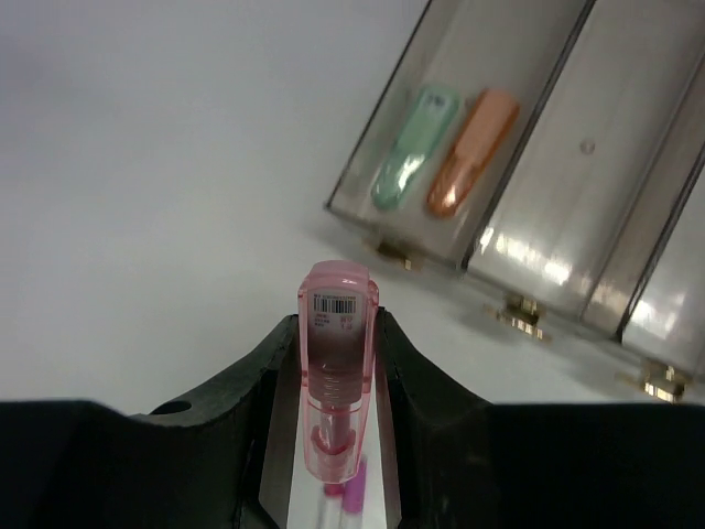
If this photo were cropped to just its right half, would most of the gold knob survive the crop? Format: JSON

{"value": "yes"}

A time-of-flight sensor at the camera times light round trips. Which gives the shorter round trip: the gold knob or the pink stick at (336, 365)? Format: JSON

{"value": "the pink stick"}

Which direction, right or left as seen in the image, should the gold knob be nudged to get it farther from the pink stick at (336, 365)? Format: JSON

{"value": "right"}

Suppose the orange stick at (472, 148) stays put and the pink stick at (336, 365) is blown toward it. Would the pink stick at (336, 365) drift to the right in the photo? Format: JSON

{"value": "yes"}

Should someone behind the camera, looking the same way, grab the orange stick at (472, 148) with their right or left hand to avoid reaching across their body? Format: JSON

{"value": "right"}

